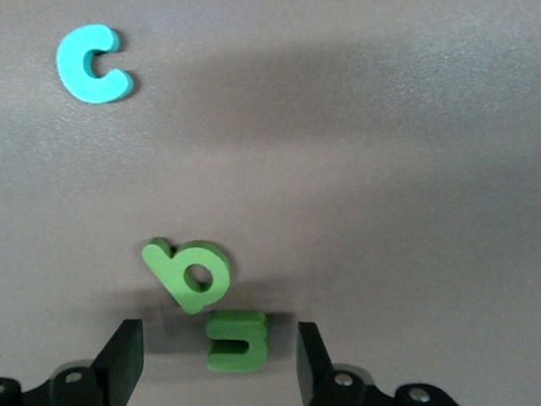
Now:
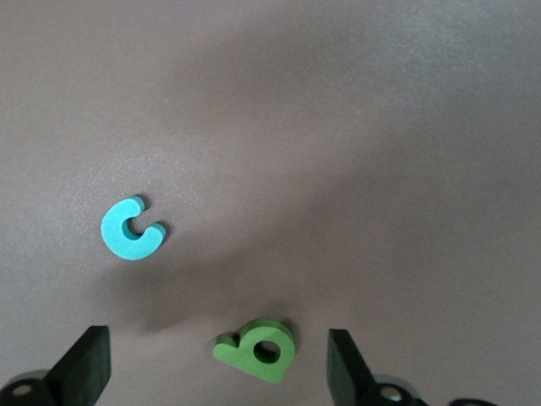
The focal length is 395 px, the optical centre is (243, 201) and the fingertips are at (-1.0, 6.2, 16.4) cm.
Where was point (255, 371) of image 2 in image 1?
[177, 292]
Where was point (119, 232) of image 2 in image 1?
[78, 62]
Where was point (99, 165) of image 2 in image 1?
out of view
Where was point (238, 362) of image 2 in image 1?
[163, 274]
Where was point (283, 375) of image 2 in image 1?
[204, 307]
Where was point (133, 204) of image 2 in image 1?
[106, 34]
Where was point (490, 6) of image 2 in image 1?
out of view
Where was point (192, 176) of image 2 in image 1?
[186, 32]
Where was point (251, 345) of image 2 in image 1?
[185, 264]
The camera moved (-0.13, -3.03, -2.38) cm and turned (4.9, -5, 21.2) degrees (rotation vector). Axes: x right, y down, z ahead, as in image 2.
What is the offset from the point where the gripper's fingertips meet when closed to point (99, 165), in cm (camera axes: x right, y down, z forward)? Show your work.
Match in image 1: out of view, so can't triangulate
Estimated depth ≈ 16.3 cm
Right of the camera = (x − centre x) × depth ÷ focal length = (99 − 243) × 16.3 ÷ 395 = -5.9 cm
Down from the camera = (y − centre y) × depth ÷ focal length = (165 − 201) × 16.3 ÷ 395 = -1.5 cm
From the fingertips = (right, down, depth) − fingertips = (-5.9, -1.5, 16.3) − (-1.0, 6.2, 16.4) = (-4.9, -7.7, -0.1) cm
If I closed now, would that point be between the fingertips? no
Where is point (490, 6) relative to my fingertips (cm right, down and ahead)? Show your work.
Match in image 1: out of view, so can't triangulate
Estimated depth ≈ 15.3 cm
Right of the camera = (x − centre x) × depth ÷ focal length = (490 − 243) × 15.3 ÷ 395 = 9.6 cm
Down from the camera = (y − centre y) × depth ÷ focal length = (6 − 201) × 15.3 ÷ 395 = -7.6 cm
From the fingertips = (right, down, depth) − fingertips = (9.6, -7.6, 15.3) − (-1.0, 6.2, 16.4) = (10.6, -13.8, -1.1) cm
If I closed now, would that point be between the fingertips? no
